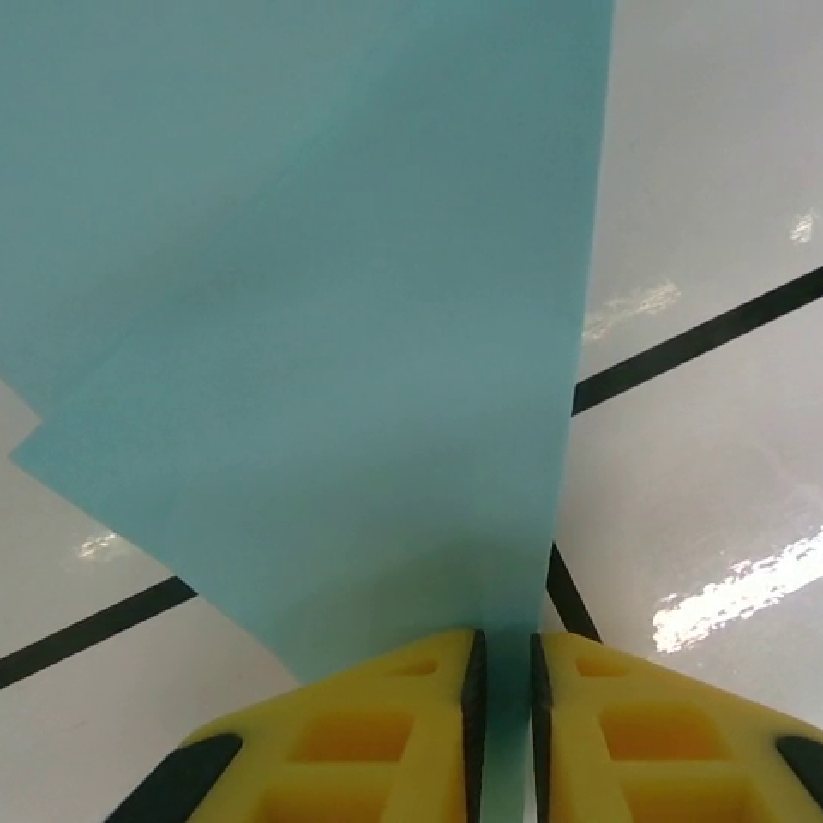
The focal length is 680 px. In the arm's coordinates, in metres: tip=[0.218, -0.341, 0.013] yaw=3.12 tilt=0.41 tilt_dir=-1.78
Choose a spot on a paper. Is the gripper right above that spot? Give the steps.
Paper: pixel (297, 309)
Going straight down, the gripper lands at: (507, 652)
Error right in the image ≈ -0.028 m
Error up in the image ≈ 0.048 m
Image right, in the arm's axes = (cos(yaw), sin(yaw)) = (cos(3.12), sin(3.12)) = (-1.000, 0.022)
Image up, in the arm's axes = (-sin(yaw), cos(yaw)) = (-0.022, -1.000)
Move = error right · image right + error up · image up = -0.028 · (-1.000, 0.022) + 0.048 · (-0.022, -1.000) = (0.027, -0.049) m
New position = tip + move = (0.218, -0.341) + (0.027, -0.049) = (0.245, -0.390) m
Length of the move = √(0.027² + (-0.049)²) = 0.056 m
Lined up (within 0.02 m)? 0.056 ≥ 0.02, so no
